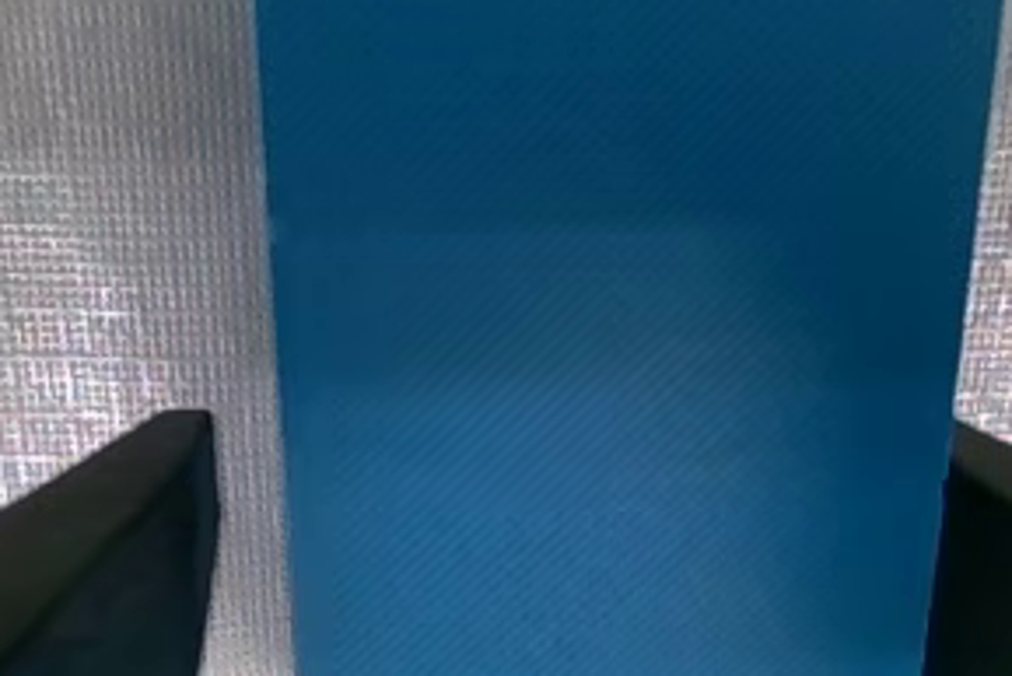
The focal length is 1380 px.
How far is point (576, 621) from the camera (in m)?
0.085
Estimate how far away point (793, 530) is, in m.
0.084
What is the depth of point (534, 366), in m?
0.079
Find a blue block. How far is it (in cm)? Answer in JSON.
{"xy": [618, 478], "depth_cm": 8.2}
